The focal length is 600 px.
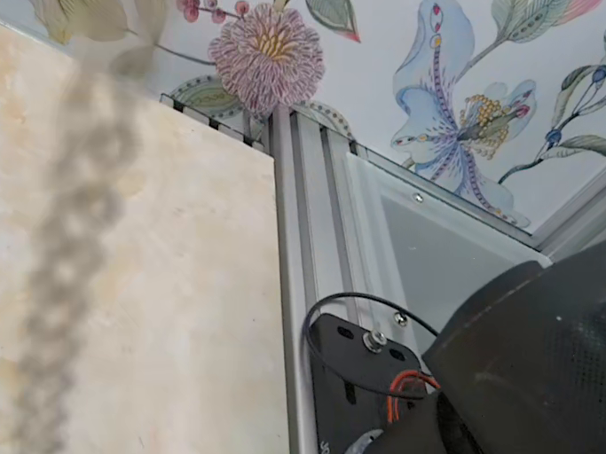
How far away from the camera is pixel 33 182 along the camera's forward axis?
284mm

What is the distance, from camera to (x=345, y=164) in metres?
0.488

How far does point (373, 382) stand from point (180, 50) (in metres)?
0.283

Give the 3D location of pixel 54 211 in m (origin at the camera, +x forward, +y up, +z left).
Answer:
(0.280, 0.007, 0.123)

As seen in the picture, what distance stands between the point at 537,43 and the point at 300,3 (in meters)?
0.186

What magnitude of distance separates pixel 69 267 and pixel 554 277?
0.645 ft

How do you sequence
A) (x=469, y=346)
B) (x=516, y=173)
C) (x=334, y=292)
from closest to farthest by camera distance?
(x=469, y=346) → (x=334, y=292) → (x=516, y=173)

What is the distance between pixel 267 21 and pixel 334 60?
0.201ft

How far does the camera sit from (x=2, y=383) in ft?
0.694

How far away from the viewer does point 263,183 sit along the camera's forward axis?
1.321 ft

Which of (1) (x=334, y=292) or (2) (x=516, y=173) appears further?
(2) (x=516, y=173)

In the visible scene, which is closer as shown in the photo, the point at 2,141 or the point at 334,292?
the point at 2,141

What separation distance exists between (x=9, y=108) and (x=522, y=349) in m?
0.271

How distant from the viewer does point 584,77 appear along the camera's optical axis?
1.673 ft

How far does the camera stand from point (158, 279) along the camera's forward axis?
0.957ft

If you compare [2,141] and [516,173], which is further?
[516,173]

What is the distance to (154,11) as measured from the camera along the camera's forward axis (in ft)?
1.444

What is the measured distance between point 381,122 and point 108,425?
359 millimetres

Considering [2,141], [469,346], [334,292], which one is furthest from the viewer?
[334,292]

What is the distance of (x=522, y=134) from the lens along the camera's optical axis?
538mm

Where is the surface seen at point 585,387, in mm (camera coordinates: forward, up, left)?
(186, -43, -79)

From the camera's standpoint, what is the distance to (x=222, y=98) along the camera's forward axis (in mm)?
490

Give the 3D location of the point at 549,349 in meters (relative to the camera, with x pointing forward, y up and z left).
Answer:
(0.191, -0.034, -0.072)
